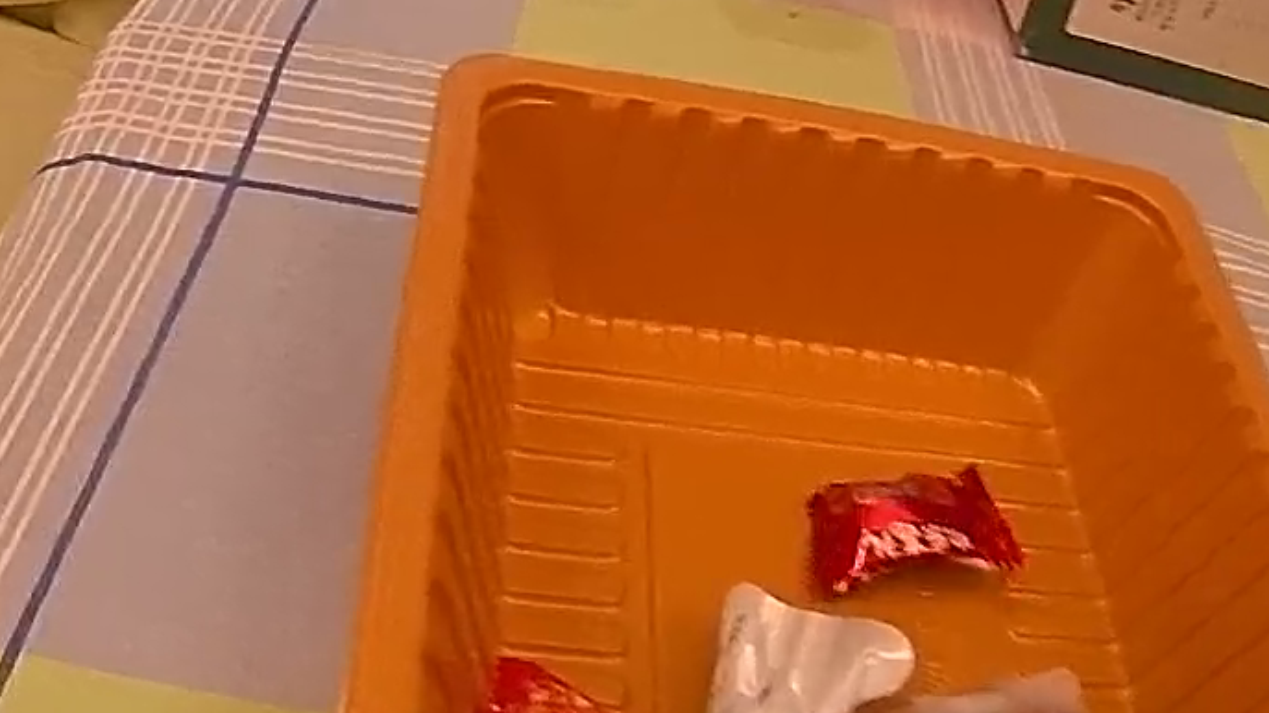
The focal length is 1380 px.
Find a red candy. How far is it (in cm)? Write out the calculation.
Location: (863, 529)
Endpoints: (811, 544), (1001, 516)
Size in the image = sqrt((1001 - 811)**2 + (544 - 516)**2) = 192 px
Real size ~ 5.0 cm
Distance = focal length * real size / size in the image = 1380 * 5.0 / 192 = 35.9 cm
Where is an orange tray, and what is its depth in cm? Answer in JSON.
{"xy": [678, 311], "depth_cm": 38.5}
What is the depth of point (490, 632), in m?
0.298
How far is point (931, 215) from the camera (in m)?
0.376
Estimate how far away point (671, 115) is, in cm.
35.3
